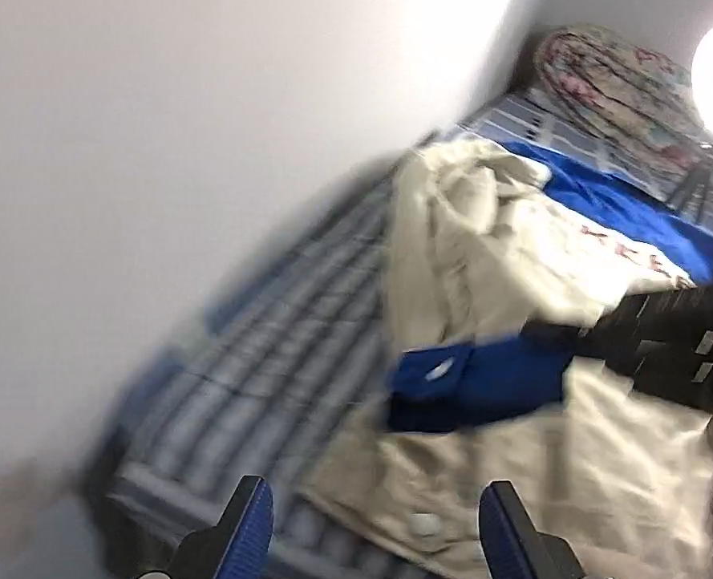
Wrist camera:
Operator: ok so the rolled patterned blanket near (604, 75) and the snap button near (425, 522), which one is further away from the camera in this shot
Robot: rolled patterned blanket
Operator: In terms of distance from the camera, does the pale wall near (50, 99) exceed the bed near (243, 372)? Yes or no?
Robot: No.
Operator: The spot at (528, 121) or the padded beige sleeve near (418, 253), farther from camera?
Robot: spot at (528, 121)
Operator: Tell me the distance between the snap button near (425, 522) and the spot at (598, 110). I need it in mm. Number only.
Robot: 1372
